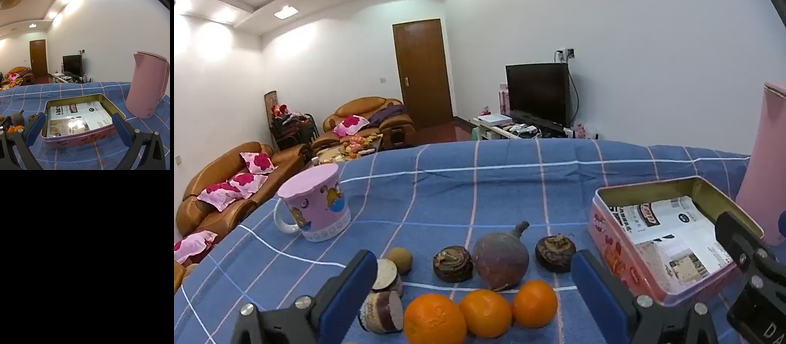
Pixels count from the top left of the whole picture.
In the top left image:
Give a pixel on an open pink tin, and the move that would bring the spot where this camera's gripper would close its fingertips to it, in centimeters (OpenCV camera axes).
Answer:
(77, 140), offset (-0.3, 6.7, 0.9)

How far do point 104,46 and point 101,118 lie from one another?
123.4cm

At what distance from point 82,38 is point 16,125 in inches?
70.61

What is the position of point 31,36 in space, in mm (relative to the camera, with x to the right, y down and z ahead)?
(-2744, -2618, 2941)

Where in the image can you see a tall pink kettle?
(148, 86)

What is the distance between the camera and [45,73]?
4.08m

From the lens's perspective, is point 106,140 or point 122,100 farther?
point 122,100

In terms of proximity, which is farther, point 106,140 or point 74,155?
point 106,140

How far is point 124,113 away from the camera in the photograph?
0.814 ft

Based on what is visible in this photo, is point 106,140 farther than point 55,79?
No

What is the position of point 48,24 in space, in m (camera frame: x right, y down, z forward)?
(-1.680, -3.067, 2.814)

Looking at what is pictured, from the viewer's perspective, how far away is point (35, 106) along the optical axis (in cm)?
27.0

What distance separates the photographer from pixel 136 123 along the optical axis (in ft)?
0.65

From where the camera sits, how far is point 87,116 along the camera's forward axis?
24.2 centimetres

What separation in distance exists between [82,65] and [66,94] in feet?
4.72

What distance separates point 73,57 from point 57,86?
147.2 cm

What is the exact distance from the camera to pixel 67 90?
324mm

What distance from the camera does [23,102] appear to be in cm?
27.4

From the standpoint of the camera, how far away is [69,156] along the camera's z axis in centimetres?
11.6
